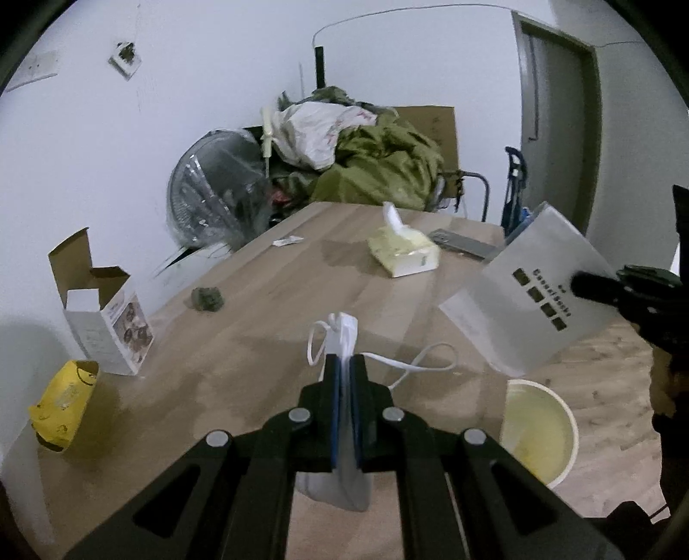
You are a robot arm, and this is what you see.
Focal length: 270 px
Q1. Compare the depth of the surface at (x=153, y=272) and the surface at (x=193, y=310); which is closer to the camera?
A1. surface at (x=193, y=310)

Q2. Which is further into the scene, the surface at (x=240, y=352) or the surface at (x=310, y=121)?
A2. surface at (x=310, y=121)

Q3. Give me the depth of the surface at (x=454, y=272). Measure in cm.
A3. 46.1

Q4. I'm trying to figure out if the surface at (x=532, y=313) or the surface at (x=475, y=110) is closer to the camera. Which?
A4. surface at (x=532, y=313)

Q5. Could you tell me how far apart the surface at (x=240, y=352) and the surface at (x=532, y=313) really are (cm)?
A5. 35.1

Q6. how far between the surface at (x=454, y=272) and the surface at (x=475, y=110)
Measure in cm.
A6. 180.4

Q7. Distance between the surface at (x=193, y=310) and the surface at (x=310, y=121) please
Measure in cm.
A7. 79.6

